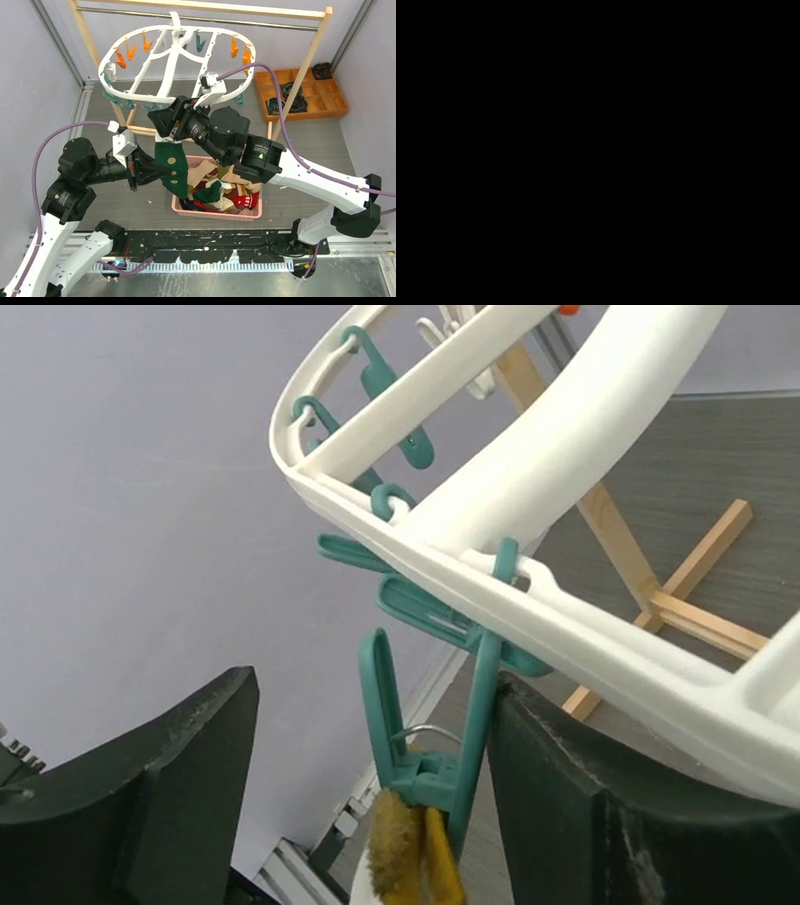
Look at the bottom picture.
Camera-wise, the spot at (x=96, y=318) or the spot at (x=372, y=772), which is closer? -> The spot at (x=96, y=318).
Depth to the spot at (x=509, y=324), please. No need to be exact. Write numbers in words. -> Twenty-one centimetres.
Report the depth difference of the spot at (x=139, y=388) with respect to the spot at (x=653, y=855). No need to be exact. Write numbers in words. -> Fifty centimetres.
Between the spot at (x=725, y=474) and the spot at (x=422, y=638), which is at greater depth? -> The spot at (x=422, y=638).
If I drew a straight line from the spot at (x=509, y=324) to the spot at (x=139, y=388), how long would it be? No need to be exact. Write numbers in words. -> Forty-six centimetres.
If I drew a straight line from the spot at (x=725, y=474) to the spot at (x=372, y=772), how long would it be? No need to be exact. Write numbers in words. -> Fifty-two centimetres.
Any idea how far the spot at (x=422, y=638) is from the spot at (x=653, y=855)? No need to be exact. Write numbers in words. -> Seventy-six centimetres.
